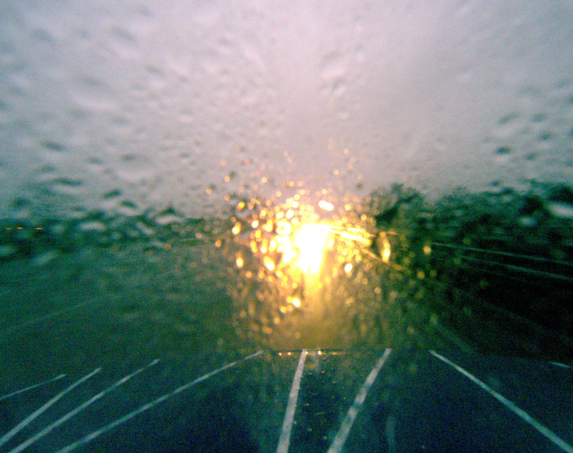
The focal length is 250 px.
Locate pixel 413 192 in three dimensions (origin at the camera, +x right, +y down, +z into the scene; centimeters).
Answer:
(2653, -697, 4901)

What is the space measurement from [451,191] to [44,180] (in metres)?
87.4

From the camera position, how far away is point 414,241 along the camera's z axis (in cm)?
909

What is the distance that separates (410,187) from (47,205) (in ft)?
196

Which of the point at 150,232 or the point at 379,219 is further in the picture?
the point at 379,219

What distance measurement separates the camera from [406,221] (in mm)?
50353

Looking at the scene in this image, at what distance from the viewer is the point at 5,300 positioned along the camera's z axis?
6911 mm

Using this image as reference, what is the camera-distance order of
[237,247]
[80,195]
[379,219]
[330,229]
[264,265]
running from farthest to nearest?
1. [379,219]
2. [330,229]
3. [80,195]
4. [237,247]
5. [264,265]

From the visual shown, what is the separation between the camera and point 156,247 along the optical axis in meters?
22.2

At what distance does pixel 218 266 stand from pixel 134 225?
202 feet

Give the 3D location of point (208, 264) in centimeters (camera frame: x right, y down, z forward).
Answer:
(-334, 166, 1121)

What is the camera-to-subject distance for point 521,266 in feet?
15.7

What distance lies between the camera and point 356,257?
11269mm

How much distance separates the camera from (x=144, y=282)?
8.25 metres

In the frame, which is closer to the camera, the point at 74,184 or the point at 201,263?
the point at 201,263

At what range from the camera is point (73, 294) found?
7.23m

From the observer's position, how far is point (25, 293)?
299 inches

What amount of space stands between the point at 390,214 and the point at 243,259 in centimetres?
5836

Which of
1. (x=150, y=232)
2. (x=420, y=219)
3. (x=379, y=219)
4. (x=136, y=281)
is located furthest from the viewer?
(x=379, y=219)

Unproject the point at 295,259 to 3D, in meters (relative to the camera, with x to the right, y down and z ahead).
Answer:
(0.47, 1.53, 11.42)

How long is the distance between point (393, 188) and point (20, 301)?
61.2 m

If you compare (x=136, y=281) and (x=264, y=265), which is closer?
(x=136, y=281)

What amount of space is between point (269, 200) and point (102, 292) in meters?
67.6
